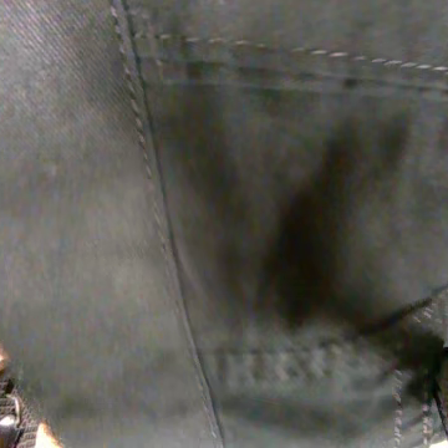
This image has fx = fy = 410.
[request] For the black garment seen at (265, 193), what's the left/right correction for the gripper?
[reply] 0.2 in to the right
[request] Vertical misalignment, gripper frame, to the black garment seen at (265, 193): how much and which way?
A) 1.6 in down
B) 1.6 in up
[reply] B
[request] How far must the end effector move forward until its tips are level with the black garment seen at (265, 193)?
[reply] 0.3 in
